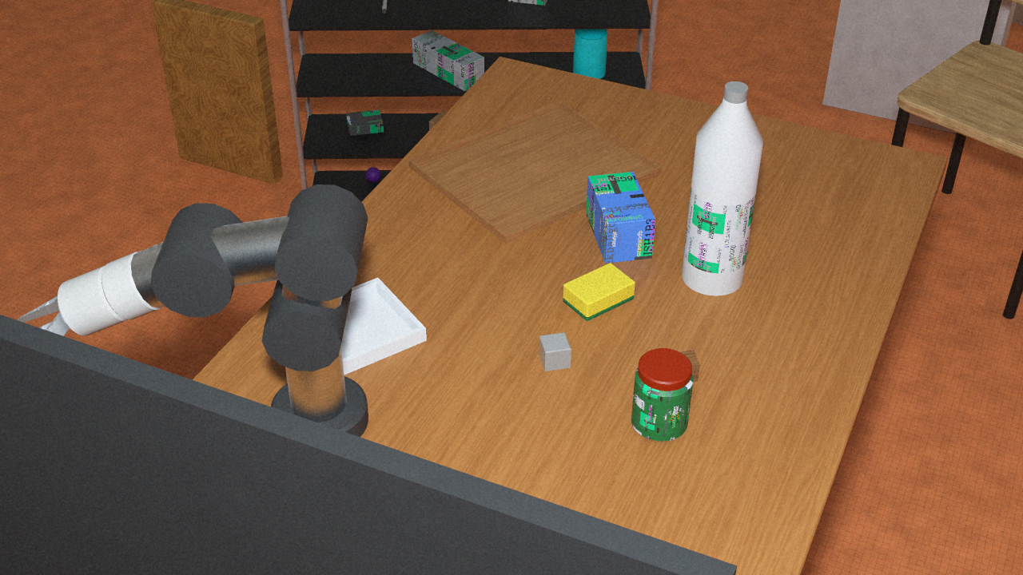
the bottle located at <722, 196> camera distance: 5.7 feet
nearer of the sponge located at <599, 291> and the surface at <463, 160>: The sponge located at <599, 291>
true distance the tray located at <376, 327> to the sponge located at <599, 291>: 1.0 feet
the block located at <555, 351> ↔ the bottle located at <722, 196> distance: 1.0 feet
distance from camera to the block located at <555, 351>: 5.6 feet
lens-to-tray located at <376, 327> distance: 5.9 feet
